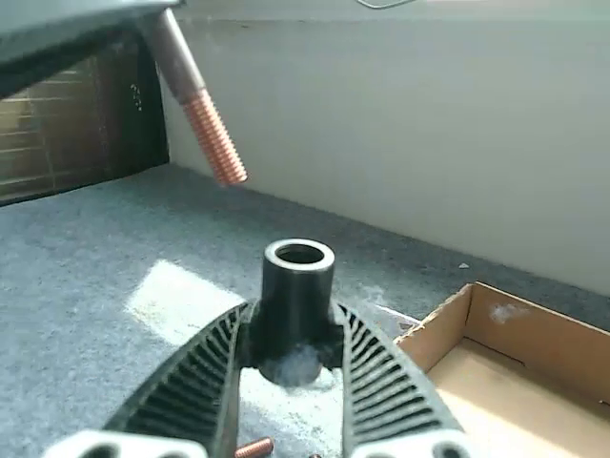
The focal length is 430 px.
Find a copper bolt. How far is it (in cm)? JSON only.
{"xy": [214, 140], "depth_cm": 12.9}
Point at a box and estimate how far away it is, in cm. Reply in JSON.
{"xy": [519, 371], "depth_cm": 31.9}
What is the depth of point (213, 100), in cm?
66.5
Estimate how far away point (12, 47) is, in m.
0.08
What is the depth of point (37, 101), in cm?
60.4
